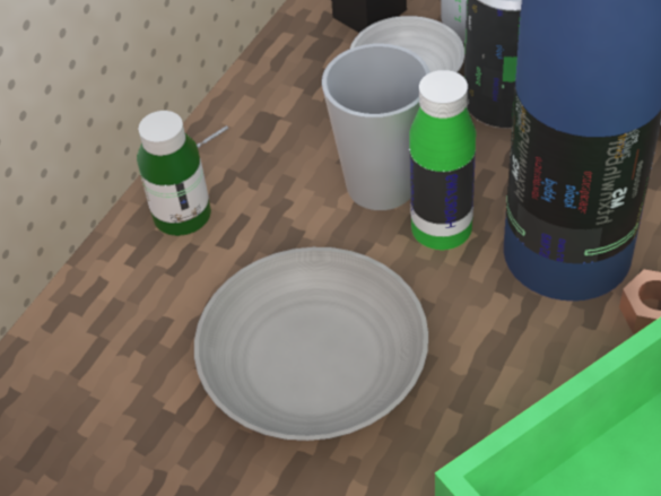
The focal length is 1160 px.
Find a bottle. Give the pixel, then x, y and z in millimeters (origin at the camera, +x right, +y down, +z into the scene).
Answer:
[172,175], at (-108, -50, 793)

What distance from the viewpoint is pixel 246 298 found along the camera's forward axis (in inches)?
30.69

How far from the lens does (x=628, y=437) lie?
70.9 cm

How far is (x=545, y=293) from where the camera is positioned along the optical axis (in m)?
0.782

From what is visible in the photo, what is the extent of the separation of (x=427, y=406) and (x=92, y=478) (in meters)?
0.214

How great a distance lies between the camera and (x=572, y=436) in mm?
682

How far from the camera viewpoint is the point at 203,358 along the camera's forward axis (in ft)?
2.428

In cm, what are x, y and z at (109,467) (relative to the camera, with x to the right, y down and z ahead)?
(-13.8, 13.6, 72.2)

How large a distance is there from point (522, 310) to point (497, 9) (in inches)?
8.16

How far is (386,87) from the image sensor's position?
0.825 meters

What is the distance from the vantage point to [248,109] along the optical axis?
0.922 metres

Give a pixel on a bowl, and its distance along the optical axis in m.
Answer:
(311, 344), 0.767 m

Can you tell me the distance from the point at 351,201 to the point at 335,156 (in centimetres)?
4.9

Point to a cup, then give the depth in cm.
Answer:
(374, 137), 77.4 cm

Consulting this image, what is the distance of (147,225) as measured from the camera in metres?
0.849

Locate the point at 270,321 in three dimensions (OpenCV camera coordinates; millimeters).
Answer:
(-40, 49, 780)
